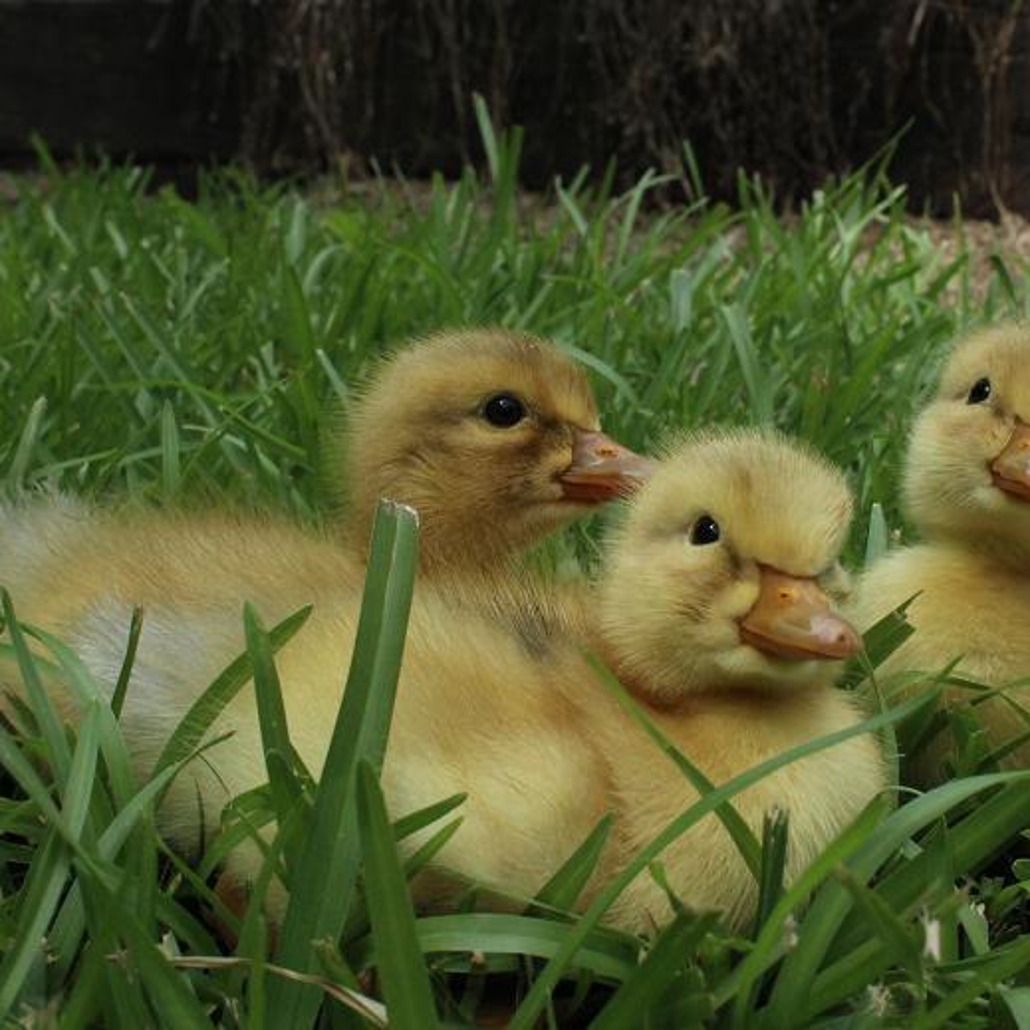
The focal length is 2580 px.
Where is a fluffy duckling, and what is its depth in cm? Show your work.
Location: (550, 709)
Opposite edges: (133, 751), (854, 649)
Span in the image = √((854 − 133)² + (751 − 649)²) = 728 px
True span ≈ 11.5 cm
Depth = focal length × true span / span in the image = 2580 × 11.5 / 728 = 40.8 cm
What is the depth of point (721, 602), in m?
0.408
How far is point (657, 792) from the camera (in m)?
0.395
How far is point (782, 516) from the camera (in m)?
0.408
